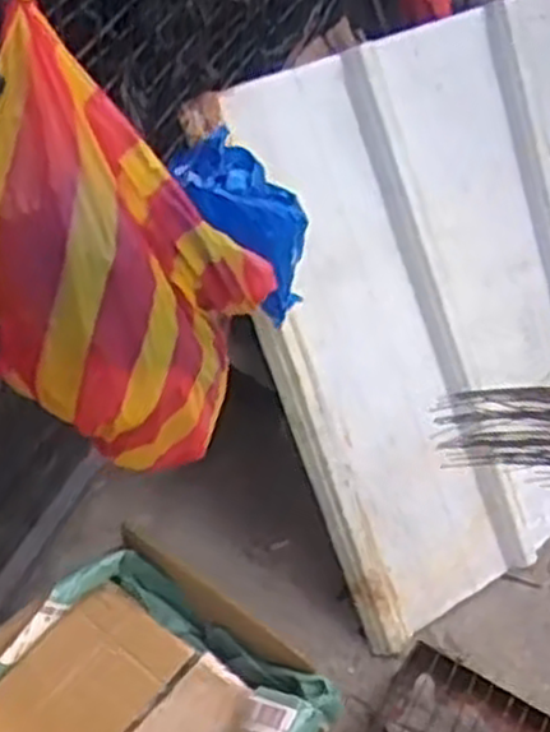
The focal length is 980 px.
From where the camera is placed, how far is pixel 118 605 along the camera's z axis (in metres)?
1.017

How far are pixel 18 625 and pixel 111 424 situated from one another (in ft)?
0.808

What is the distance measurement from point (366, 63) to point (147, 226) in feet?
2.064

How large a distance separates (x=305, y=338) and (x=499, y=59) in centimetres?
52.8

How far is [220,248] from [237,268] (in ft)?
0.092

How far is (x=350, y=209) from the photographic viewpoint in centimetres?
132.0

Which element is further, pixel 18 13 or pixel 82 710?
pixel 82 710

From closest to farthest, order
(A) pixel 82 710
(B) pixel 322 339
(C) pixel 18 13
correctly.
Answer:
1. (C) pixel 18 13
2. (A) pixel 82 710
3. (B) pixel 322 339

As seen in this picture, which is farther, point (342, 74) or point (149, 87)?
point (342, 74)

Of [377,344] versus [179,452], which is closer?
[179,452]

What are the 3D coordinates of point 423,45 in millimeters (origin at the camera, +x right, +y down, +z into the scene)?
(203, -429, 1378)

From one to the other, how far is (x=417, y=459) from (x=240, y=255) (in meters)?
0.610

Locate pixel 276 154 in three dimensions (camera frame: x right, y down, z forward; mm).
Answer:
(4, -260, 1276)

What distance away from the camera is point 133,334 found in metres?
0.838

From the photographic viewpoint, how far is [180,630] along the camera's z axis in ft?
3.391

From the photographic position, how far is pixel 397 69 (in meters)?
1.369

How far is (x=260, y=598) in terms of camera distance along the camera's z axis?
1.349m

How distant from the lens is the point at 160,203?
815mm

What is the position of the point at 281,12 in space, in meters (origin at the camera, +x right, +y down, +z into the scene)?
(0.012, -0.465, 1.375)

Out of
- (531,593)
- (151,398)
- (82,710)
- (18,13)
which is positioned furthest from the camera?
(531,593)

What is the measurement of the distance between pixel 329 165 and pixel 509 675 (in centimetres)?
75.6

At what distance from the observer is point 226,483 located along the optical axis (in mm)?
1442

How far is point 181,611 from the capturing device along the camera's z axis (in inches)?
41.39
